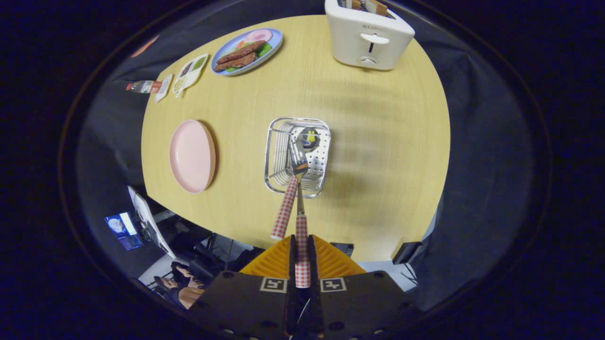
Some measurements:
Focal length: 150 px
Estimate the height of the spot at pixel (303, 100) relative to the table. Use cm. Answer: 0.0
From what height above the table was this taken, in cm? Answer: 27.3
